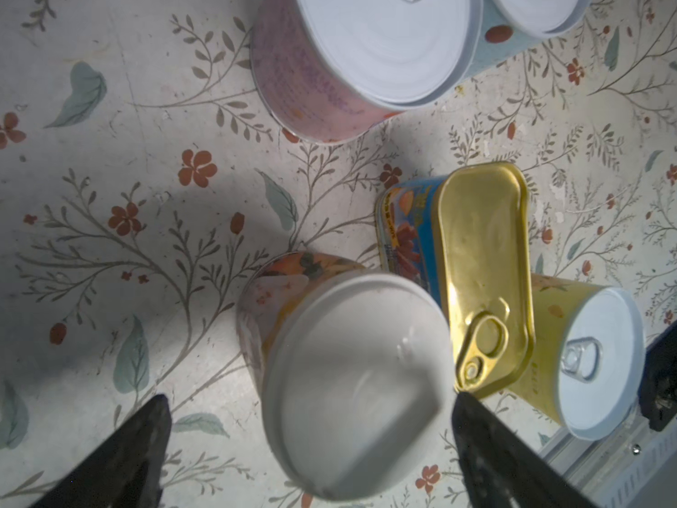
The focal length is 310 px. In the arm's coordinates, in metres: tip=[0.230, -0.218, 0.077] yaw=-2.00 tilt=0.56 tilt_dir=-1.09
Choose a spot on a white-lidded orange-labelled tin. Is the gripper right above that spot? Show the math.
White-lidded orange-labelled tin: at (355, 383)
Where the gripper would land: (307, 412)
Offset right in the picture ~ 0.011 m
Offset up in the picture ~ 0.012 m
Picture right, in the arm's axes = (cos(yaw), sin(yaw)) = (cos(-2.00), sin(-2.00)) = (-0.416, -0.909)
Picture up, in the arm's axes = (-sin(yaw), cos(yaw)) = (0.909, -0.416)
Move = offset right * picture right + offset up * picture up = 0.011 * (-0.416, -0.909) + 0.012 * (0.909, -0.416) = (0.006, -0.015) m
Target = tip + move = (0.230, -0.218) + (0.006, -0.015) = (0.236, -0.233) m
Distance to move = sqrt(0.006**2 + (-0.015)**2) = 0.016 m
Lined up (within 0.02 m)? 0.016 < 0.02, so yes
